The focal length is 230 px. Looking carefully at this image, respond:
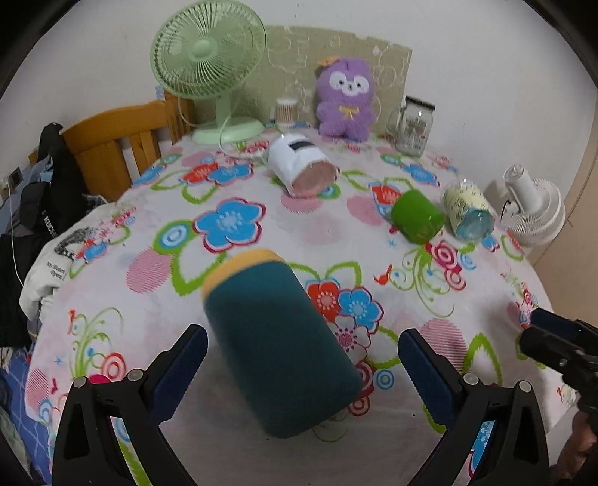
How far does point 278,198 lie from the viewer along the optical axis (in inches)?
11.30

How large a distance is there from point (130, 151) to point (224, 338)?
0.782 meters

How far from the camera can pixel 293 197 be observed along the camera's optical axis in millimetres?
289

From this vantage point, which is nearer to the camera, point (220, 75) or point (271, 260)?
point (271, 260)

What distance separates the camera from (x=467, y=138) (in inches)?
20.14

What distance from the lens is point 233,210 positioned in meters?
0.266

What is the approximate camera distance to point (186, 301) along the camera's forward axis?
18.1cm

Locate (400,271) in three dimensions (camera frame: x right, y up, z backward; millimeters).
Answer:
(102, -11, -219)

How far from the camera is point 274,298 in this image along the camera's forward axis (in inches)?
4.70

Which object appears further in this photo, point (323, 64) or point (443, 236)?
point (323, 64)

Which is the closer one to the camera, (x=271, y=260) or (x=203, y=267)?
(x=271, y=260)

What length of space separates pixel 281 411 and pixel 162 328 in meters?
0.130

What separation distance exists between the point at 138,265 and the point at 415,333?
252 millimetres

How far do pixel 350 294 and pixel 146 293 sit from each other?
0.190m

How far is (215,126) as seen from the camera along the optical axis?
443 mm

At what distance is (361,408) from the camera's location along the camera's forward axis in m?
0.133

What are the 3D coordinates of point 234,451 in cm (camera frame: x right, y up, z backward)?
(-4.4, -12.5, -10.7)

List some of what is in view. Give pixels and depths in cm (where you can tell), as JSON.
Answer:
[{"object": "yellow band", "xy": [241, 265]}, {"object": "flowered tablecloth", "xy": [337, 231], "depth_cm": 25.2}, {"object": "green cup", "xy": [417, 217], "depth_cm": 22.3}, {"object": "green fan", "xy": [210, 64]}, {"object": "pale glass cup", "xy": [467, 214]}, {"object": "white cup", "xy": [299, 165], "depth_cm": 24.7}]
